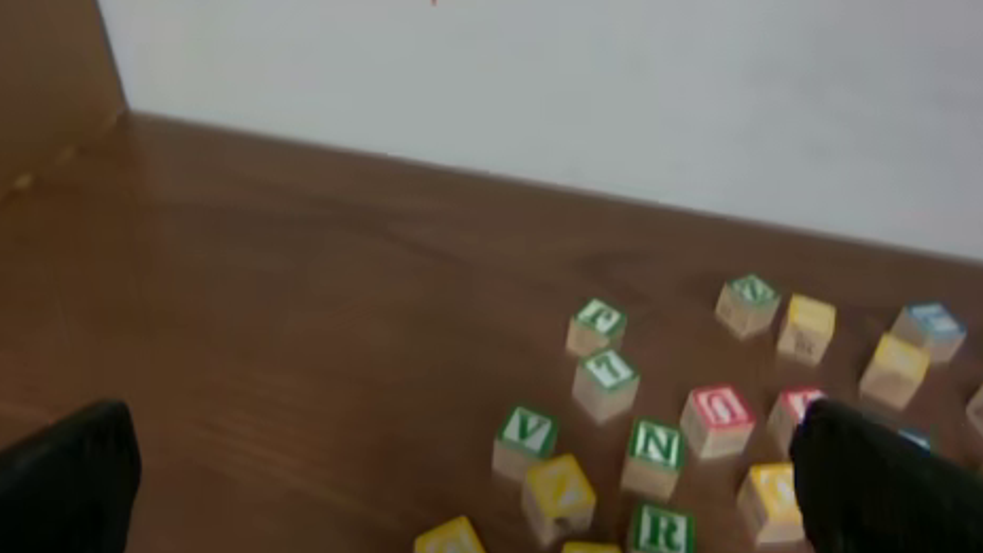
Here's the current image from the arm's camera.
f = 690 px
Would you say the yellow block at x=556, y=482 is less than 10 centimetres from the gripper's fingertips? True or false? False
